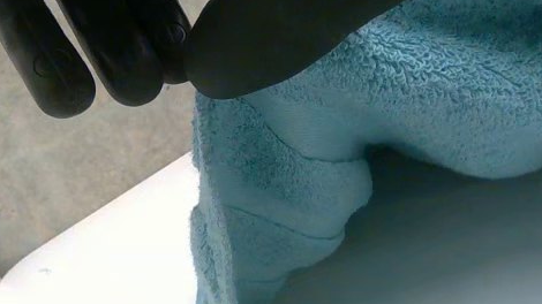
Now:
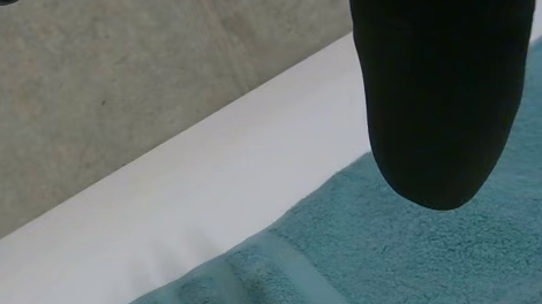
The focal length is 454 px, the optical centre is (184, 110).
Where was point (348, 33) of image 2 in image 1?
hidden
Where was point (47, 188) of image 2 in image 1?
[117, 174]
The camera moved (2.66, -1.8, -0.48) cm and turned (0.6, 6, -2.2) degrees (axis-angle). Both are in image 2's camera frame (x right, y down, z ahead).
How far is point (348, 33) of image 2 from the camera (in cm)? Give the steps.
In image 1: hidden, so can't triangulate
Depth ≈ 76.7 cm
